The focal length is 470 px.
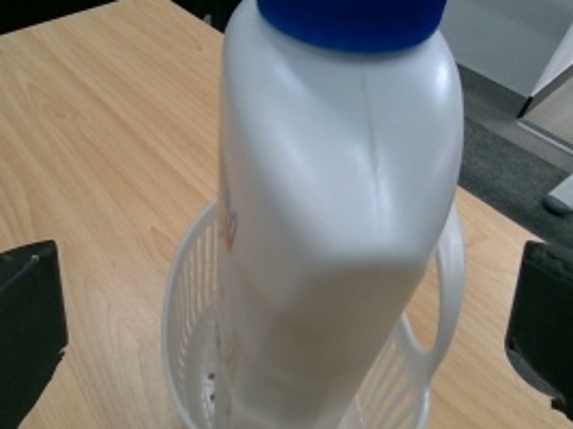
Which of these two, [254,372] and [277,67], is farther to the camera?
[254,372]

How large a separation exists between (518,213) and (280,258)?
4.067ft

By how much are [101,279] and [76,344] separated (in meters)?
0.04

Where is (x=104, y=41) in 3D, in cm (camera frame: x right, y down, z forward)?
(-19.0, -18.0, 47.5)

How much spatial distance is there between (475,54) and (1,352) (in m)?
1.62

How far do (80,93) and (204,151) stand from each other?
0.460ft

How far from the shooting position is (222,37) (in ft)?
1.64

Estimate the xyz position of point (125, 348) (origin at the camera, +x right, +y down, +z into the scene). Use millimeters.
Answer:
(-92, 77, 258)

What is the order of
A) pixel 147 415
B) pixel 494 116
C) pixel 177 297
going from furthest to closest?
pixel 494 116 > pixel 147 415 > pixel 177 297

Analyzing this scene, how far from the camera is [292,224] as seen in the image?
92mm

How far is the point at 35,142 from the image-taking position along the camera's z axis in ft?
1.20

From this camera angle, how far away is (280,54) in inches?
3.83

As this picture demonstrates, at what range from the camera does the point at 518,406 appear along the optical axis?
10.39 inches

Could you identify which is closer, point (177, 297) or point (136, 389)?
point (177, 297)

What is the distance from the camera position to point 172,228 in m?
0.32

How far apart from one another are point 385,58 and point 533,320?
0.185 feet

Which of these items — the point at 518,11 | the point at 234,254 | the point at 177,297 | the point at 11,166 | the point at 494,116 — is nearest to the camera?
the point at 234,254

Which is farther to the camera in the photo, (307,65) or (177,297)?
(177,297)

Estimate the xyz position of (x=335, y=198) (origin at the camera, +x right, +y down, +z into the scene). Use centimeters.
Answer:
(0.9, -0.3, 8.9)

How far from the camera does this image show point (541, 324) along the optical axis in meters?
0.09

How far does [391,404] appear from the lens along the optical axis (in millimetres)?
184

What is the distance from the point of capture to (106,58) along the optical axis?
45.3cm

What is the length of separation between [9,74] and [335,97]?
0.44 meters
